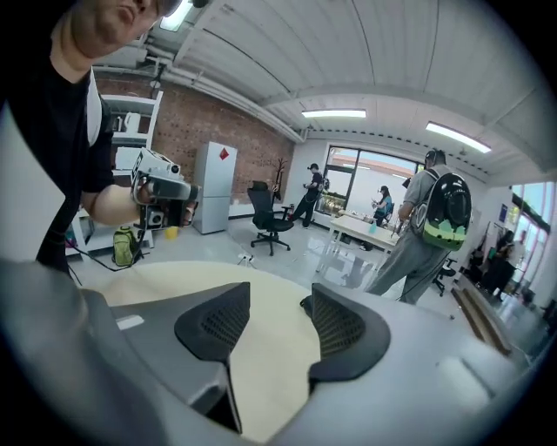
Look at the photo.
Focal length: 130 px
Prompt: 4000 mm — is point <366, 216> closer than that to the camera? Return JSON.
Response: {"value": true}

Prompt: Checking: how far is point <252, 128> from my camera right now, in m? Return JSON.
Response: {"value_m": 2.749}

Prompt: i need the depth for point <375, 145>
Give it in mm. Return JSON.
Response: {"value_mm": 2800}

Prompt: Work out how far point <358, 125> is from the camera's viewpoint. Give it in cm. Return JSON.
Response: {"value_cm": 248.6}

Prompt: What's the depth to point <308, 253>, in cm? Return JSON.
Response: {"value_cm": 232.7}

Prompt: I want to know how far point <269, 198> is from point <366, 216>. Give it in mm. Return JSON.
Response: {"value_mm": 2527}

